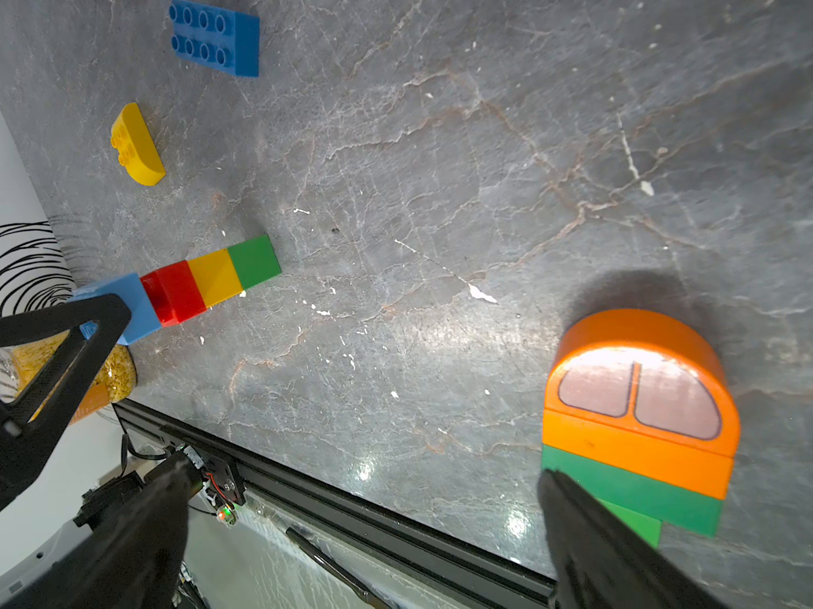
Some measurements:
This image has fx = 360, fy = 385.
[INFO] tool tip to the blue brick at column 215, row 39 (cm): 25.4
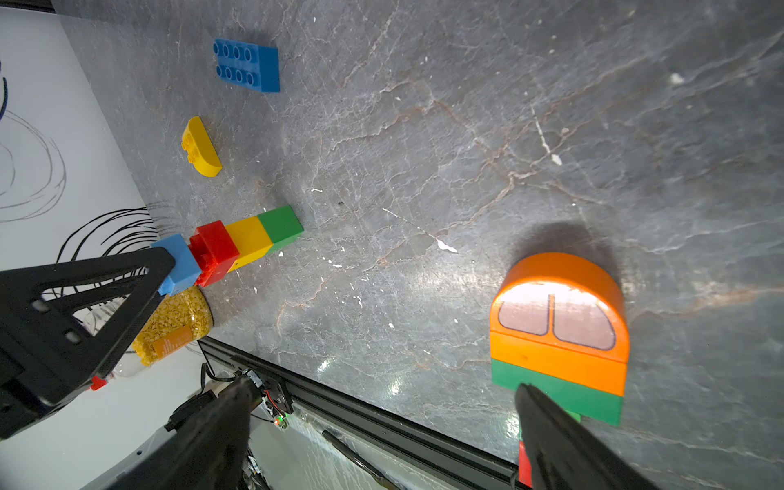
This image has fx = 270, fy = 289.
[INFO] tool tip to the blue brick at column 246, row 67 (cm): 26.4
